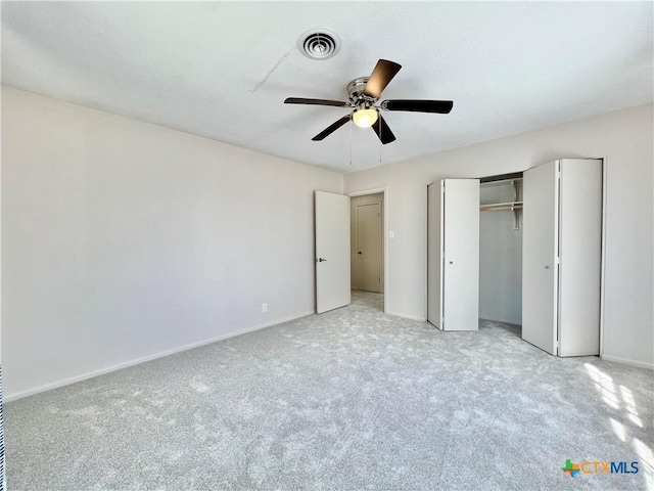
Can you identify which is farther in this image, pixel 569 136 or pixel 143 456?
pixel 569 136

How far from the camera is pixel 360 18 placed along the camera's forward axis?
57.6 inches

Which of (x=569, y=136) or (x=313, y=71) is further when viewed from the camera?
(x=569, y=136)

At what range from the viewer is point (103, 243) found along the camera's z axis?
2.50m

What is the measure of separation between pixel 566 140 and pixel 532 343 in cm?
223

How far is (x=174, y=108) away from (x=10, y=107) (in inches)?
44.5

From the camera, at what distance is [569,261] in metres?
2.72

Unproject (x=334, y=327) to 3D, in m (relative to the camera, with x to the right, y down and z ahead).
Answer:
(0.11, 1.14, 3.71)

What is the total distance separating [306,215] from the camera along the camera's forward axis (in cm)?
432

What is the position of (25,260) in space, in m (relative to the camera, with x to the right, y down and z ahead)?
(-2.41, 0.12, 2.15)

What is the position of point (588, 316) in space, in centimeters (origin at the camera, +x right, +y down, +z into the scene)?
(264, 72, 271)

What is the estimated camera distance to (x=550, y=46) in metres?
1.69

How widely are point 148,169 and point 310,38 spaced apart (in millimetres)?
2137

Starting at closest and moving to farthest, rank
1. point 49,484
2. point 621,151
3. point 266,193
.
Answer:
point 49,484 < point 621,151 < point 266,193

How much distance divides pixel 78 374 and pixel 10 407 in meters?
0.41

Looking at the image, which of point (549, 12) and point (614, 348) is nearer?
point (549, 12)

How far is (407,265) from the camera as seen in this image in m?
4.16

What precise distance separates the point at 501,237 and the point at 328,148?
2.77 m

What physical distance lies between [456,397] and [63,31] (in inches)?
138

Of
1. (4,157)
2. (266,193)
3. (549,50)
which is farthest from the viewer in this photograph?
(266,193)

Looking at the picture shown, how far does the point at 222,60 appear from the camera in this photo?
1807mm

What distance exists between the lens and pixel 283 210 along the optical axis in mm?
4008

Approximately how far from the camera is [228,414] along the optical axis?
1.92 m
